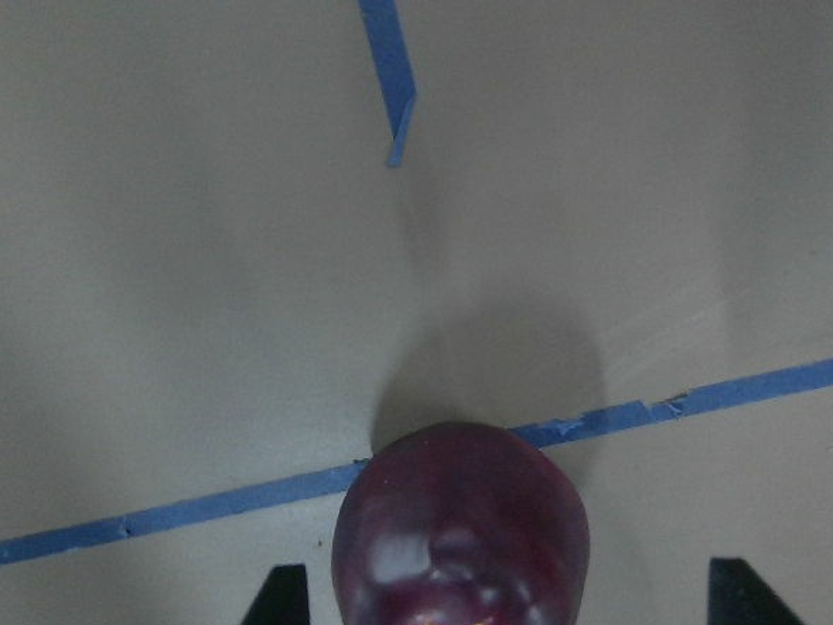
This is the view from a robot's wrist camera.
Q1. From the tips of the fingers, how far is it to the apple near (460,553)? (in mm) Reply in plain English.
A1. 12 mm, roughly.

